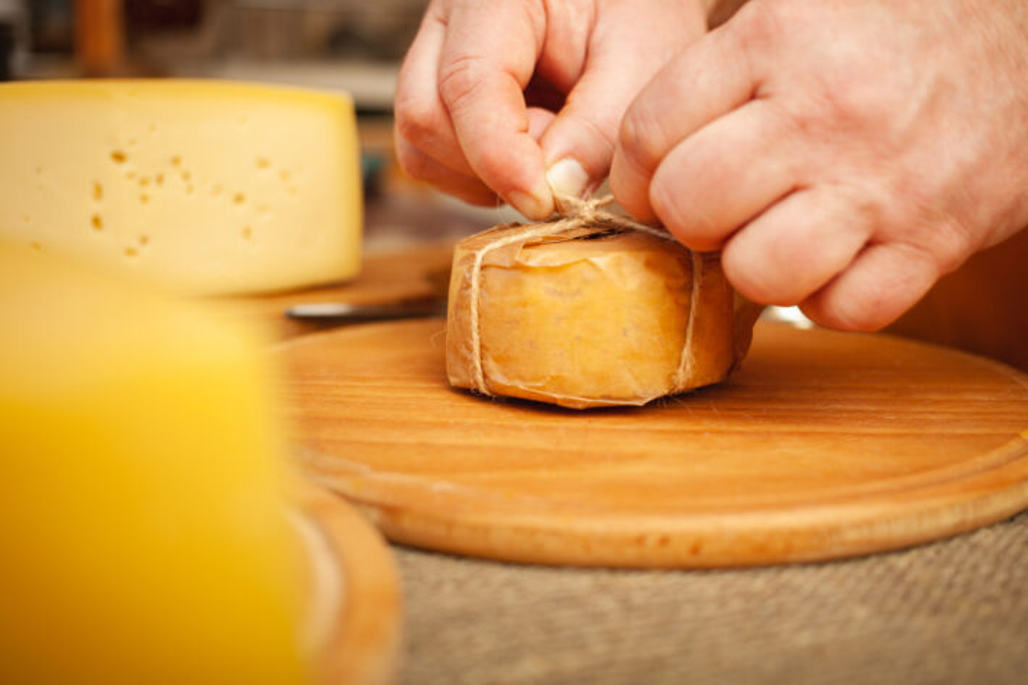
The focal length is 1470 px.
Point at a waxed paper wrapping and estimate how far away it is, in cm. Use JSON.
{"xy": [592, 319], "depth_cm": 42.0}
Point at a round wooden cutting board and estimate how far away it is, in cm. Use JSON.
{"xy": [681, 454], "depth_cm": 38.5}
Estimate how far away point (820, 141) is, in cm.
38.7
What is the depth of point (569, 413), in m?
0.426
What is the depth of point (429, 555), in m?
0.348
